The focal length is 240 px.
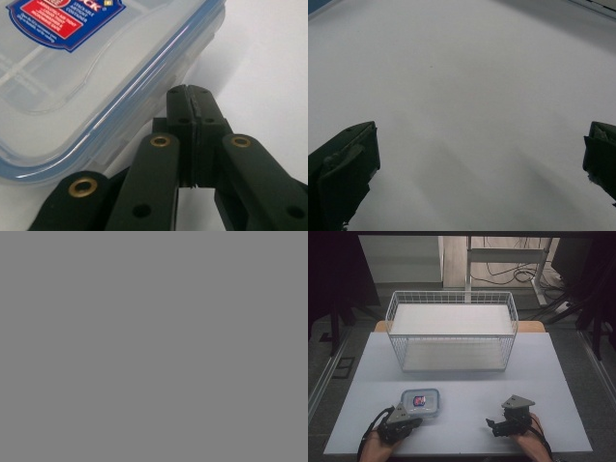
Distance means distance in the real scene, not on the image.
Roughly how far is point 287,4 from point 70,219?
0.214 meters

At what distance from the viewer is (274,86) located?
149mm

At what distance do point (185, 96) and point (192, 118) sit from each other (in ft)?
0.068

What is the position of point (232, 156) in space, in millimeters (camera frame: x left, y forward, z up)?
(-23, 68, -12)

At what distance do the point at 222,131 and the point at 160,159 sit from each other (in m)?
0.026

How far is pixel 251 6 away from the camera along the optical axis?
0.182 m

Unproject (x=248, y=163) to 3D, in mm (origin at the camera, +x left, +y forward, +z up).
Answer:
(-26, 64, -13)

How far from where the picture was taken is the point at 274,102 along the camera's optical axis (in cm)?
14.3

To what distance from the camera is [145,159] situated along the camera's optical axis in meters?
0.070

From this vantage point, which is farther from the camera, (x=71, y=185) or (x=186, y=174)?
(x=186, y=174)

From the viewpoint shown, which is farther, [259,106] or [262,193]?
[259,106]

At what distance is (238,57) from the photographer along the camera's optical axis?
0.159m

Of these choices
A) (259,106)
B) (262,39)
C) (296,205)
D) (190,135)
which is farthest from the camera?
(262,39)

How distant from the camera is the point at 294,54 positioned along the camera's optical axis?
160 mm

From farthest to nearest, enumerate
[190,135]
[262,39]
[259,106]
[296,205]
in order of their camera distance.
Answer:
[262,39] → [259,106] → [190,135] → [296,205]

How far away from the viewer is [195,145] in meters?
0.085

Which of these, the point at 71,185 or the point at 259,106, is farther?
the point at 259,106

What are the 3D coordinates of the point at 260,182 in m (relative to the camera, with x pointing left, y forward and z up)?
(-0.027, 0.057, -0.017)

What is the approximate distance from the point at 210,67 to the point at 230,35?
3.4 cm

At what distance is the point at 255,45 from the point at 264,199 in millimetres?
140

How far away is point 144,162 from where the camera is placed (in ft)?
0.226

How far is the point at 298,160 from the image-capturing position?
0.415ft

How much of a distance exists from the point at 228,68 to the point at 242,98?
2.4cm
